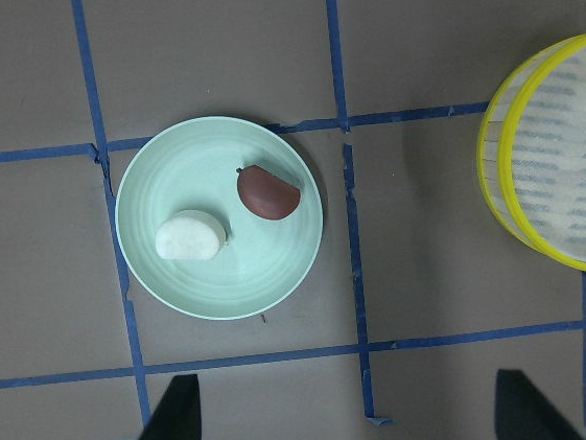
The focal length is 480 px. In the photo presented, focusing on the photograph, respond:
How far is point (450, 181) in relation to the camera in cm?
49.0

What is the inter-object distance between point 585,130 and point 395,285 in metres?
0.23

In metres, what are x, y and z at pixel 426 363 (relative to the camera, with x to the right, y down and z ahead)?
(0.145, 0.156, 0.525)

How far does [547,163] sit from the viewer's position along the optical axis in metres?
0.45

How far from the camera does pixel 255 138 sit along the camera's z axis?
1.545 ft

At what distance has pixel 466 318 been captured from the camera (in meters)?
0.52

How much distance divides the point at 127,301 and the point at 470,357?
372 mm

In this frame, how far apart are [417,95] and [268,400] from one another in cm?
35.9

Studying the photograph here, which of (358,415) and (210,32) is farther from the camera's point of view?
(358,415)

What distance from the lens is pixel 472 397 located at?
1.744 ft

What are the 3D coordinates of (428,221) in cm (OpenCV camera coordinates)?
(14.0, 0.1, 49.7)

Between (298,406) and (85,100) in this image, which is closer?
(85,100)

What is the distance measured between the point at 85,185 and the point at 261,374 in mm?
271

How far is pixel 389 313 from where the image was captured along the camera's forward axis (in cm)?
51.5

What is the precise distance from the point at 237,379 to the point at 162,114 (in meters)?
0.29

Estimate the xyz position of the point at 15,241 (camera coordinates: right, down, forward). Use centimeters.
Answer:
(-28.5, 2.2, 50.6)

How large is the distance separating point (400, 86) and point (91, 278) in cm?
37.3

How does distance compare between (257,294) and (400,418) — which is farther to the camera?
(400,418)

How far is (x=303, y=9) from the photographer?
18.16 inches

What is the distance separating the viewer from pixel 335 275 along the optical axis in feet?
1.67

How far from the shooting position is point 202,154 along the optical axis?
482 millimetres
